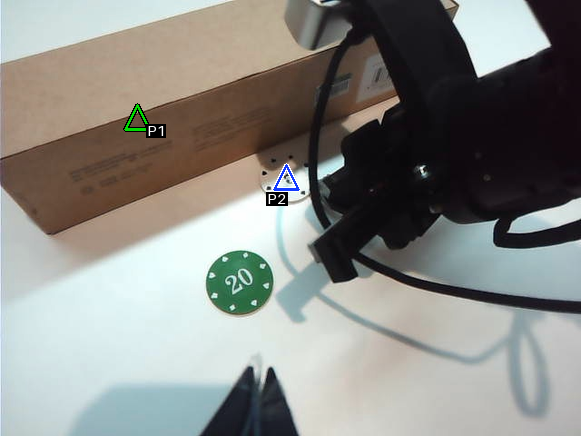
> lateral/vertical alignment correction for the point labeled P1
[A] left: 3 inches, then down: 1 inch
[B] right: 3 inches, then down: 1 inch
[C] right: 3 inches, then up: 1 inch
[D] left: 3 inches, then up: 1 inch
[D]
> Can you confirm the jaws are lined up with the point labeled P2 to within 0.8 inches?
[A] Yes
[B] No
[B]
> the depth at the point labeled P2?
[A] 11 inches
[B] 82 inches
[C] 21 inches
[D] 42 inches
[A]
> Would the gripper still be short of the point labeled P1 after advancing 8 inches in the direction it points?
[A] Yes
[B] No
[B]
